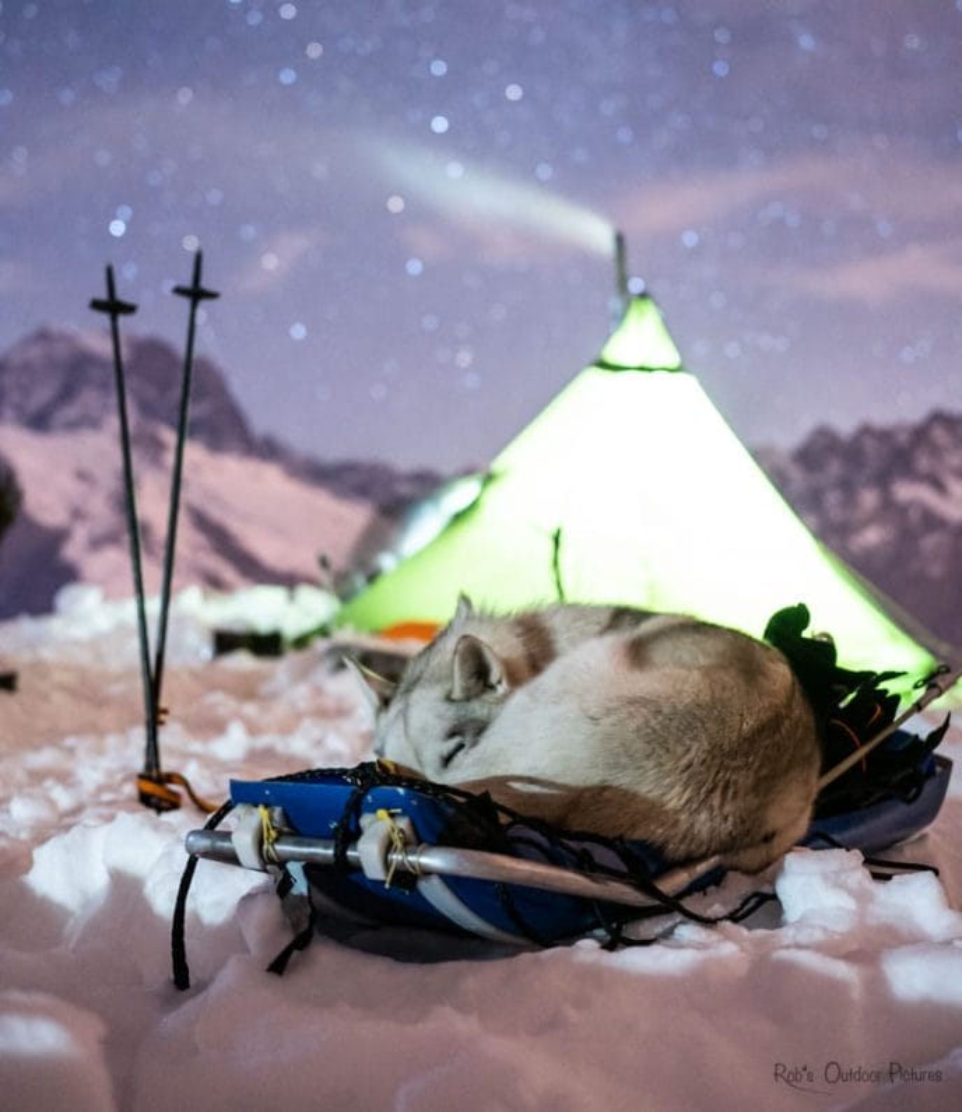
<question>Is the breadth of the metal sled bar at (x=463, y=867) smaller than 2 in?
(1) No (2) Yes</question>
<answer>(2) Yes</answer>
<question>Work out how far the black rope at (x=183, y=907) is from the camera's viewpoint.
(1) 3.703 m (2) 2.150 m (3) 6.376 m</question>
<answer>(2) 2.150 m</answer>
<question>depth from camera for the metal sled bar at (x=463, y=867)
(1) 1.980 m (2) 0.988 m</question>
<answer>(1) 1.980 m</answer>
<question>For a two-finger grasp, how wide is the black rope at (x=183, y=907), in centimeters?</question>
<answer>1.5 cm.</answer>
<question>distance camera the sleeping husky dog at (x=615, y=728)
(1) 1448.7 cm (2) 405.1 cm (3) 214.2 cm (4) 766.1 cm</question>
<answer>(3) 214.2 cm</answer>
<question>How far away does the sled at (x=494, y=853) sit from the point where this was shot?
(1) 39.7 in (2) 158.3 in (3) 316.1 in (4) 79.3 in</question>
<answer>(4) 79.3 in</answer>
